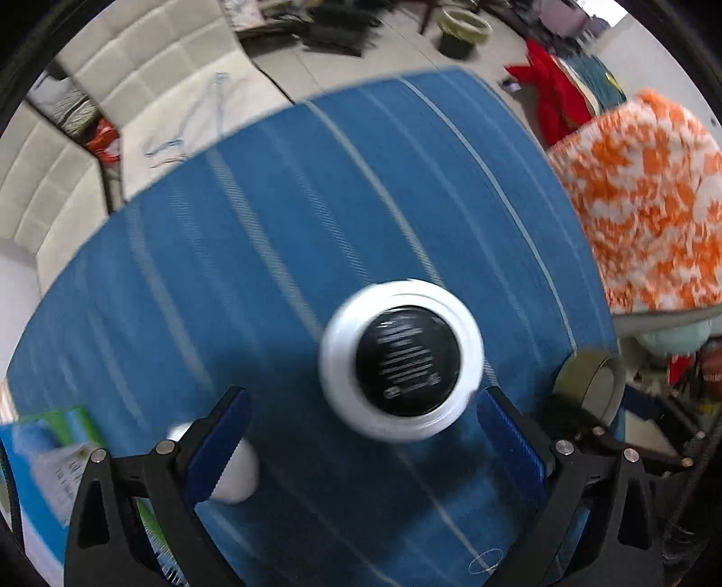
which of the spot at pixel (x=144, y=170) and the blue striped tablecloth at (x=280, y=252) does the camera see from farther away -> The spot at pixel (x=144, y=170) is further.
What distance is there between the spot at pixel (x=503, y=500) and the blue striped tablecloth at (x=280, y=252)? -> It comes to 0.234m.
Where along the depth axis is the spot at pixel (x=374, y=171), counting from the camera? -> The spot at pixel (x=374, y=171) sits about 0.150m away.
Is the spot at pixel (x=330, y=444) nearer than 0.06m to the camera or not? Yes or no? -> No
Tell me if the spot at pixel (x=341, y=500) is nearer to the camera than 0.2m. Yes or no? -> Yes
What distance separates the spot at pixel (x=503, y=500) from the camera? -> Maybe 0.153m.
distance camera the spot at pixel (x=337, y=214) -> Roughly 0.148m from the viewpoint.
